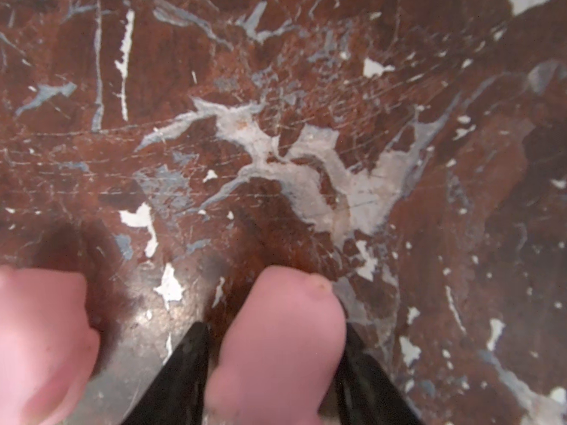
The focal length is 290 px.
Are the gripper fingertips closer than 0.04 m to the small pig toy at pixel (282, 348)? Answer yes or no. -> yes
